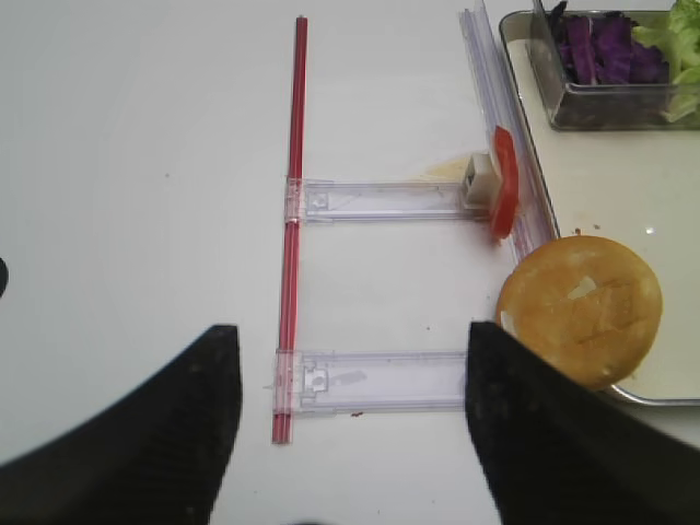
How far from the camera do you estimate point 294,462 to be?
30.7cm

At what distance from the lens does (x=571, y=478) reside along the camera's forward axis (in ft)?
0.228

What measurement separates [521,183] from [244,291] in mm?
224

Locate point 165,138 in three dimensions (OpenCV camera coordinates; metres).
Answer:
(-0.153, -0.081, 0.444)

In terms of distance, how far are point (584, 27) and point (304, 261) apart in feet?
1.055

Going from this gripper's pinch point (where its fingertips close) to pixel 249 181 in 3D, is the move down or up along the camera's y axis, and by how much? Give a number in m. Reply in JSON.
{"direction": "up", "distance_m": 0.072}

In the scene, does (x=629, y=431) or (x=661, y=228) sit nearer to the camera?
(x=629, y=431)

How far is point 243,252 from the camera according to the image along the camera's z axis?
0.383 meters

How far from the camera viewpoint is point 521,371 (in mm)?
92

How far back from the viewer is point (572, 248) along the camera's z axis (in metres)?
0.324

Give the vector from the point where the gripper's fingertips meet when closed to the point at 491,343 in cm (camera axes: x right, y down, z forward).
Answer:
(2.6, -0.7, -1.7)

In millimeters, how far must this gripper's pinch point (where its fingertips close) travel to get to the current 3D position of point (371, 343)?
229

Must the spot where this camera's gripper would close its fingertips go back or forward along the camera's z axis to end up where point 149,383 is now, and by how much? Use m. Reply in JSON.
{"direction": "back", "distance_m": 0.031}

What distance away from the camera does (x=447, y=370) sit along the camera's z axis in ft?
1.103

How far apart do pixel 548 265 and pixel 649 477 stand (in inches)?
11.19

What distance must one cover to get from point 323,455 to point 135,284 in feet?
0.563

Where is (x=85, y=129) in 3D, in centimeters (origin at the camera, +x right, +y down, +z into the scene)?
(-22.0, -8.9, 44.8)

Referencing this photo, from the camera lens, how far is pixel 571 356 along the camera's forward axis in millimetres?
296

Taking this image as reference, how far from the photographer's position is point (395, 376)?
0.334 metres

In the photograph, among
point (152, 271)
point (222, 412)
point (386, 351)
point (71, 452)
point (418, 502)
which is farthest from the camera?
point (152, 271)

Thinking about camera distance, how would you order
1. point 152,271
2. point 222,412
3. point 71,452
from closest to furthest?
point 71,452 → point 222,412 → point 152,271

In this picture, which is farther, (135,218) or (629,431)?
(135,218)

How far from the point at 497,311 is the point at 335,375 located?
0.361ft

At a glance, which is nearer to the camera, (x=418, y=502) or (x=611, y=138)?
(x=418, y=502)

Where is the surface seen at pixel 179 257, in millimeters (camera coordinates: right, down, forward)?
(-121, 15, 381)

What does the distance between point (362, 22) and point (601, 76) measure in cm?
22.7

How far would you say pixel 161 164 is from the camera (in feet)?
1.402
